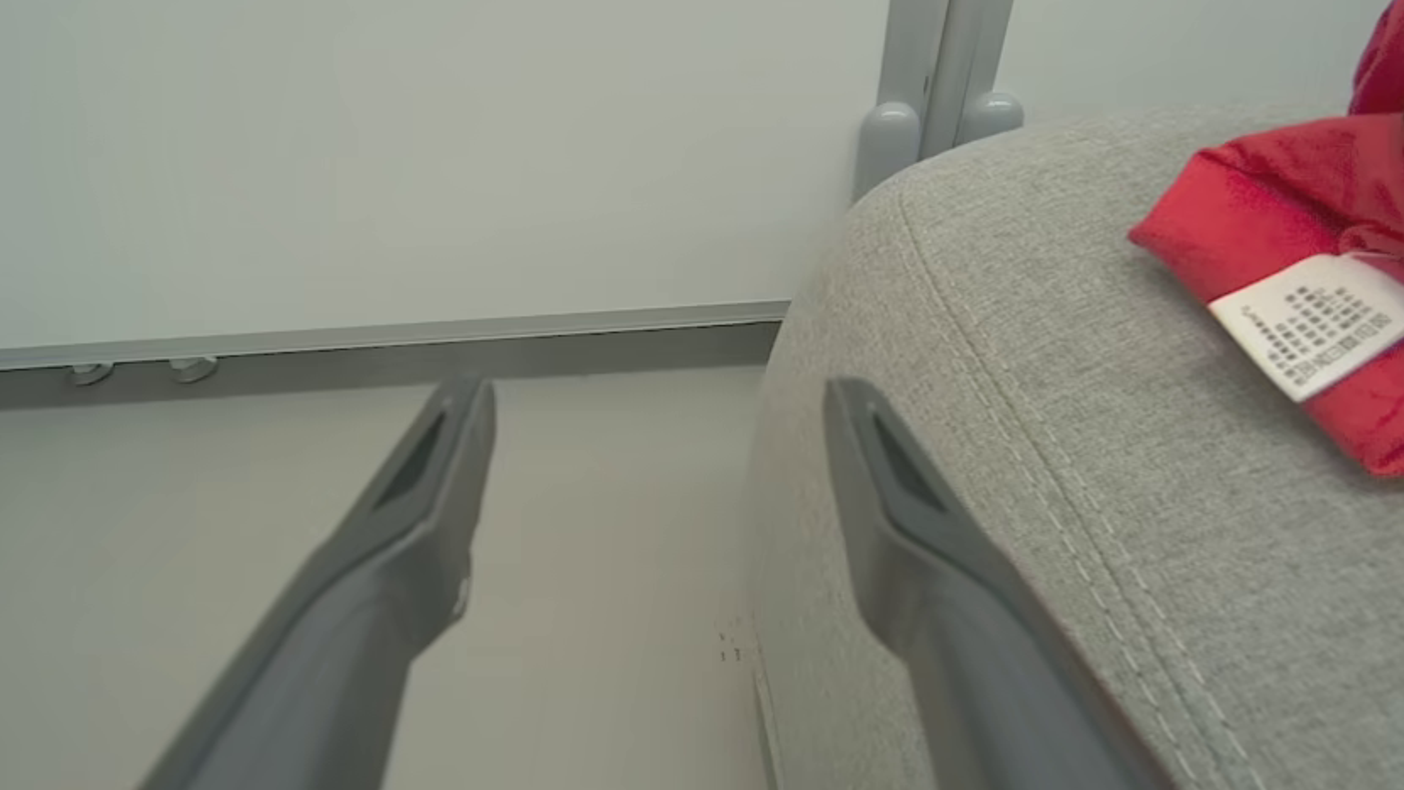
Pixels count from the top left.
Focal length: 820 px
Query: The white label at (1325, 313) — how wide is it in reality? [metres] Roughly is fine. Tell me briefly.
Result: 0.03 metres or so.
Query: What's the depth to the white label at (1325, 313)? [metres] Roughly is fine. Tell me briefly.
Result: That's 0.16 metres.
